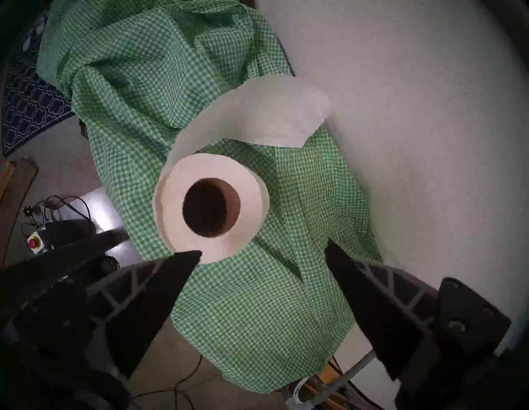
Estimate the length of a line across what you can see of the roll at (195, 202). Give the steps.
Physical span ≈ 8.8 cm
Opposite edges: (157, 186), (259, 229)
Span in the image = √((259 - 157)² + (229 - 186)²) = 111 px
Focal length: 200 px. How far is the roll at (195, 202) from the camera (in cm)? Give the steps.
Depth = focal length · physical span / span in the image = 200 · 8.8 / 111 = 15.9 cm
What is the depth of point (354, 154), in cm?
34.4
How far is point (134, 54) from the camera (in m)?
0.217
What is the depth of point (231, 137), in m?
0.250
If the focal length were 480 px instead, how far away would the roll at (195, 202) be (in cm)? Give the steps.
Depth = focal length · physical span / span in the image = 480 · 8.8 / 111 = 38.1 cm
